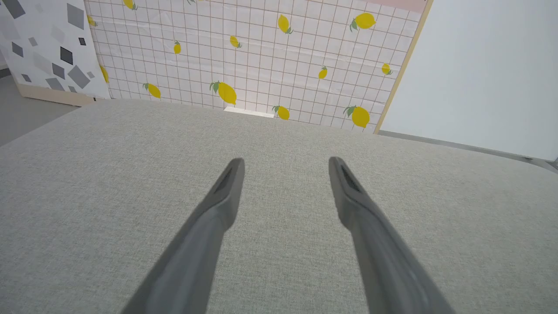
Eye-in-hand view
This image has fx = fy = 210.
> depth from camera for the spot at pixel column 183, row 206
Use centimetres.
Roughly 22.9 cm from the viewpoint.
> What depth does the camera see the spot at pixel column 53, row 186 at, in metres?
I'd estimate 0.231 m.
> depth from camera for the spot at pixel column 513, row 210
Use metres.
0.290 m, roughly.
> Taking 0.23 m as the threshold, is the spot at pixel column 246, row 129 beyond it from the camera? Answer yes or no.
yes
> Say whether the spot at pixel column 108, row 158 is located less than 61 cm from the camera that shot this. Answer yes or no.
yes
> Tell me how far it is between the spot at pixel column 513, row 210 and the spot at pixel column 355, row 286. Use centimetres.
approx 29.7 cm
